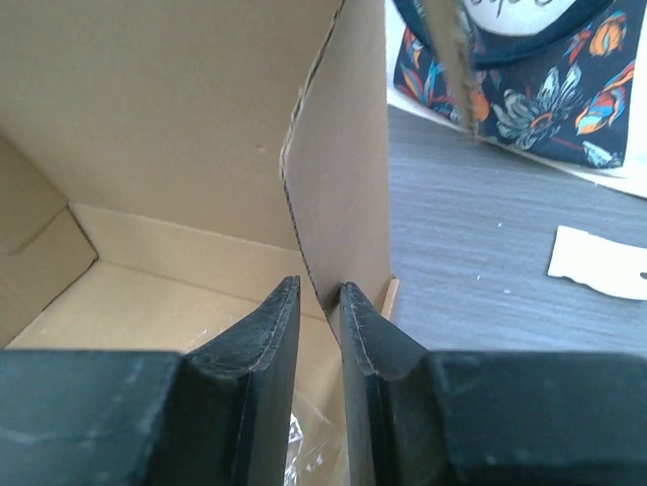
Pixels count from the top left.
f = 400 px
For the part of the box at (x=169, y=182) to be kept by the crop, which half of the frame should be trimmed off, right or left? Format: JSON
=> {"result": "right"}
Which side edge of the image, right or left, would the white paper tag at (x=612, y=267) reach first if pushed sideways along the shortest route out? Format: JSON
=> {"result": "right"}
To centre the box at (x=169, y=182) in a zoomed-in view, which direction should the view window pan, right or left? Format: JSON
=> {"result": "left"}
Moving the white paper tag at (x=612, y=267) which way, left or right, would make it less off-centre in the picture? Format: JSON
=> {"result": "left"}
